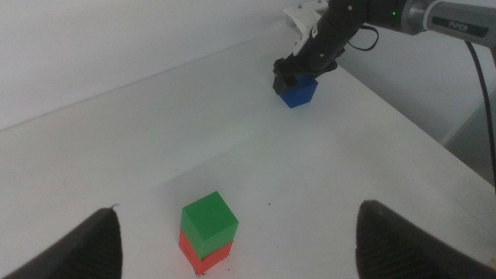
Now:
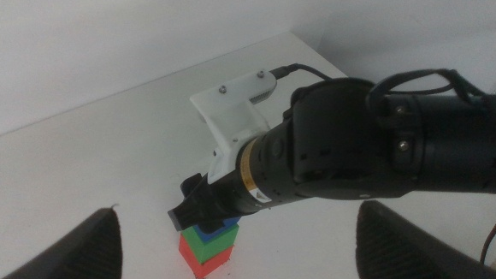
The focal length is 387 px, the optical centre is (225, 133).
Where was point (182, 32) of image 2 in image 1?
[182, 28]
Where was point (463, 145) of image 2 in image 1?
moved
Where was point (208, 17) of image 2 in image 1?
[208, 13]
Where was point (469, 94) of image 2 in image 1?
moved
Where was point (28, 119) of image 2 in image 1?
[28, 115]
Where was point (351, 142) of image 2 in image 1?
moved
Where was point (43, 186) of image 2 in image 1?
[43, 182]
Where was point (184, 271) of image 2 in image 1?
[184, 267]
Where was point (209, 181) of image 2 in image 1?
moved
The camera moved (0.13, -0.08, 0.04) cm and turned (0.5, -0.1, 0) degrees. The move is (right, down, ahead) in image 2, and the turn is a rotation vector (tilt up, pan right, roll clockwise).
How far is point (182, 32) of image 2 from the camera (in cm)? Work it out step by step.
Match in image 1: (182, 28)
Lens distortion: small
With the camera's turn undone = (182, 28) rotated by (-0.5, 0.1, 0) degrees = (183, 32)
Parallax in x = 183 − 182 = 1 px, too small to triangulate
Depth by eye ≈ 74.0 cm
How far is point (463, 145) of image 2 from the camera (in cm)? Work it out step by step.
Match in image 1: it moved, so can't triangulate
Depth by eye ≈ 20.1 cm
